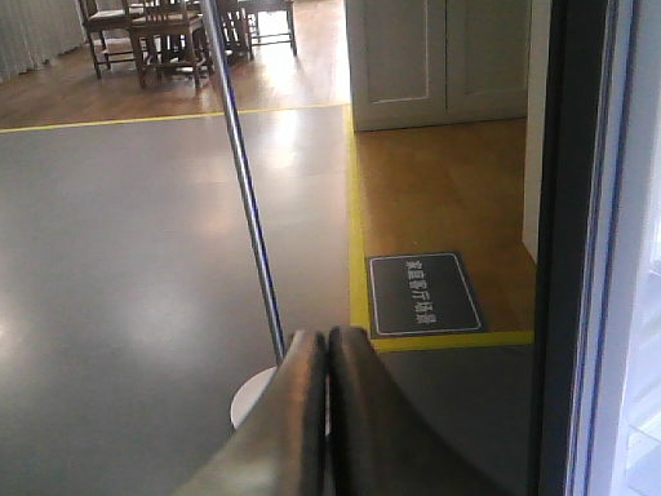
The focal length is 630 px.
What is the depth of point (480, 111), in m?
3.20
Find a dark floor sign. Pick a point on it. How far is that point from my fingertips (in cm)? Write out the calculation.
Where the fingertips would meet: at (327, 370), depth ~ 12.0 cm
Dark floor sign: at (421, 292), depth ~ 185.7 cm
Forward = object depth - fingertip depth = 185.7 - 12.0 = 173.7 cm
Right of the fingertips ~ 27.8 cm
Down from the fingertips ~ 20.5 cm
Distance = sqrt(forward**2 + right**2 + down**2) = sqrt(173.7**2 + 27.8**2 + 20.5**2) = 177.1 cm
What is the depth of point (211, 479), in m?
0.07
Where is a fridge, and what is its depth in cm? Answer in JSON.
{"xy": [644, 407], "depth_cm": 70.2}
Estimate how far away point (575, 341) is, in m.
0.63
